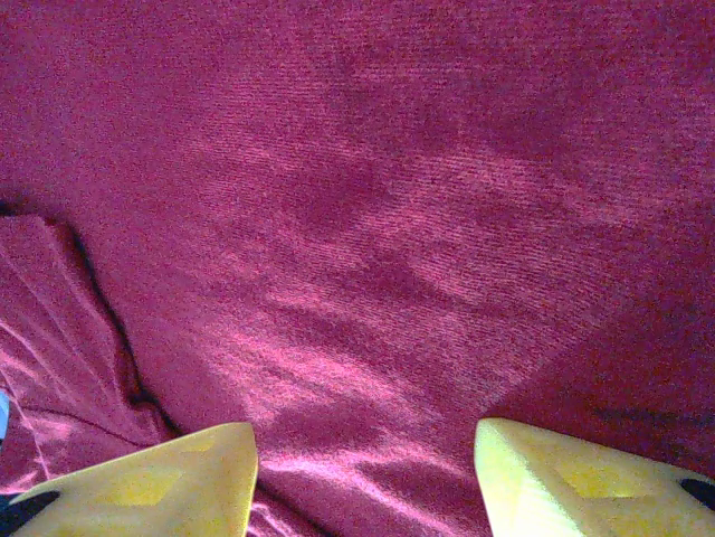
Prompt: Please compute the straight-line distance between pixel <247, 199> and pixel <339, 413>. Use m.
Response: 0.060

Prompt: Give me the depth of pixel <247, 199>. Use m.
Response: 0.104

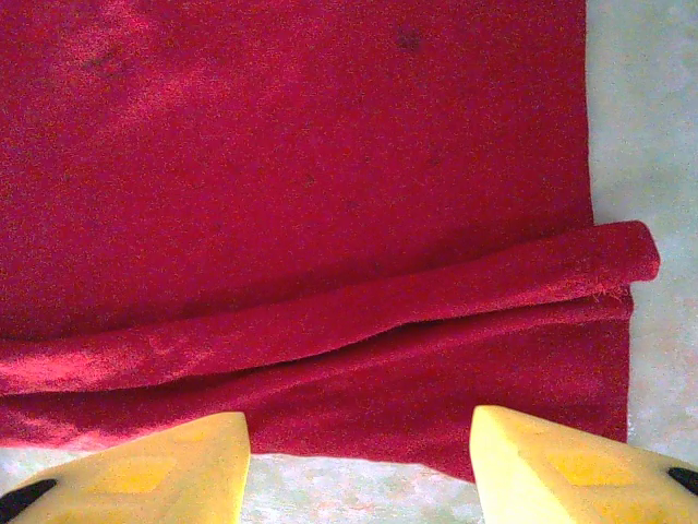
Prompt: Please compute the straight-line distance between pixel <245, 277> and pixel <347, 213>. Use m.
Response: 0.060

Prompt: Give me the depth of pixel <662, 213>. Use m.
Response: 0.157

